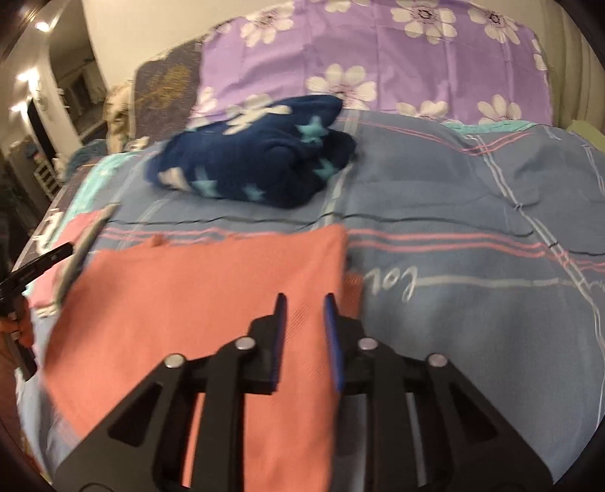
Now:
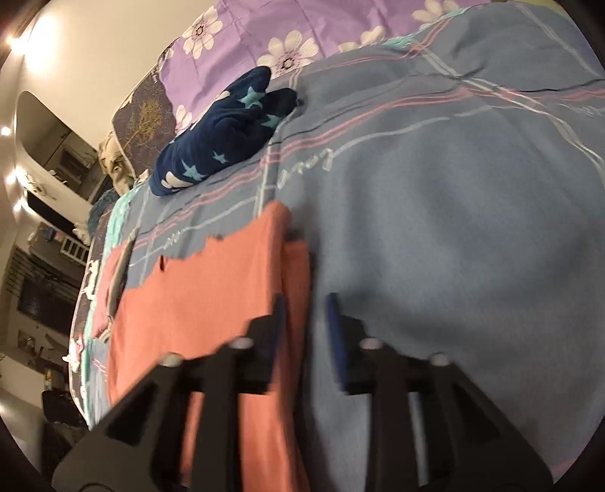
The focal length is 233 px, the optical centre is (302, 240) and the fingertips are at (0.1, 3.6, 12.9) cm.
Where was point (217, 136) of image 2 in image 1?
[267, 169]
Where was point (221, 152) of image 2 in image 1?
[263, 188]
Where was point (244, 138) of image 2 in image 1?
[296, 184]
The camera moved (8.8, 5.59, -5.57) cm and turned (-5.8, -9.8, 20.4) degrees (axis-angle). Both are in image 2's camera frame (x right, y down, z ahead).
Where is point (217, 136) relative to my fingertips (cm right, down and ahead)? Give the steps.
Same point in image 1: (267, 169)
Lens distortion: too large to triangulate
Depth by eye ≈ 28.5 cm
Right of the camera ≈ -11.8 cm
Down from the camera ≈ -14.4 cm
From the fingertips = (right, down, depth) - fingertips = (-11.8, -14.4, 28.5) - (0.1, 3.6, 12.9) = (-11.9, -18.0, 15.6) cm
Between the fingers? no
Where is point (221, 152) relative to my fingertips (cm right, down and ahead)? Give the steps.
Same point in image 1: (263, 188)
Lens distortion: too large to triangulate
Depth by eye ≈ 29.8 cm
Right of the camera ≈ -11.5 cm
Down from the camera ≈ -12.4 cm
From the fingertips = (right, down, depth) - fingertips = (-11.5, -12.4, 29.8) - (0.1, 3.6, 12.9) = (-11.6, -16.0, 16.9) cm
Between the fingers? no
